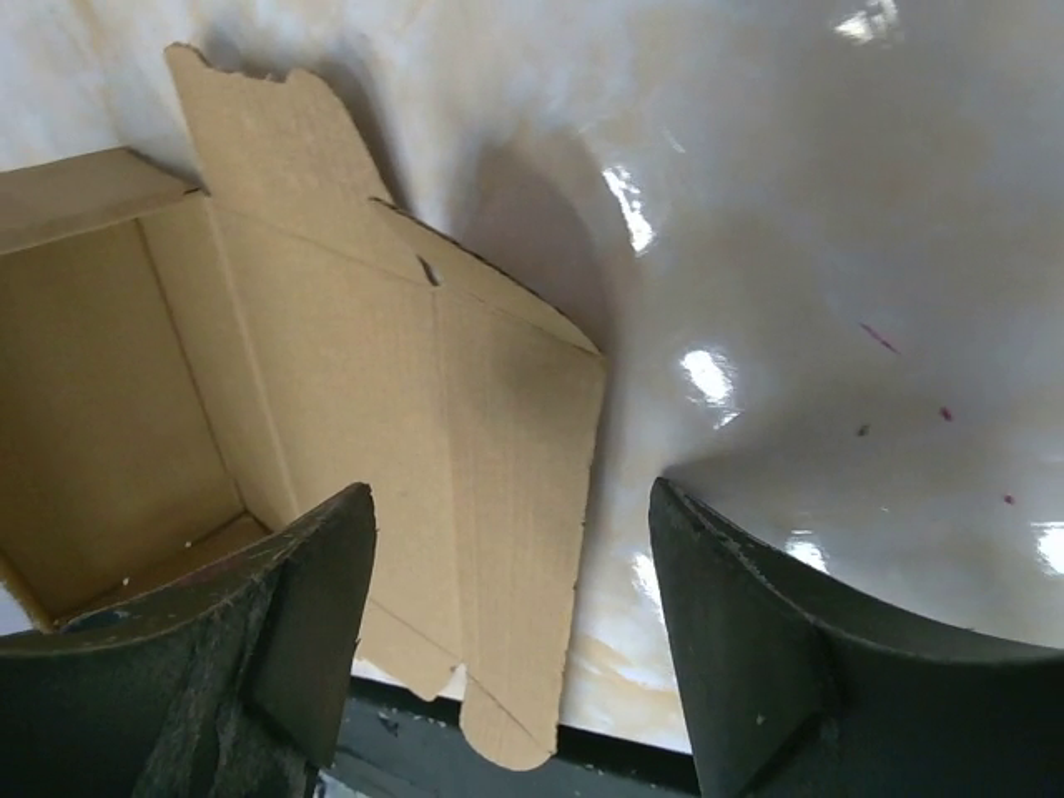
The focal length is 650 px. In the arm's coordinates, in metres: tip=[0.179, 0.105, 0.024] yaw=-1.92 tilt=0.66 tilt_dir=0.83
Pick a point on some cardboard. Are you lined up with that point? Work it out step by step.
Cardboard: pixel (238, 353)
Where the gripper would land if it went straight down: (560, 450)
Offset right in the image ≈ -0.136 m
Offset up in the image ≈ -0.021 m (measured parallel to the ground, though from here the point appears above the landing spot)
Image right, in the arm's axes = (cos(yaw), sin(yaw)) = (cos(-1.92), sin(-1.92)) = (-0.342, -0.940)
Image up, in the arm's axes = (-sin(yaw), cos(yaw)) = (0.940, -0.342)
Move = offset right × image right + offset up × image up = -0.136 × (-0.342, -0.940) + (-0.021) × (0.940, -0.342) = (0.027, 0.135) m
Target = tip + move = (0.179, 0.105) + (0.027, 0.135) = (0.206, 0.240) m
Distance to move = √(0.027² + 0.135²) = 0.138 m
Lined up (within 0.02 m)? 0.138 ≥ 0.02, so no
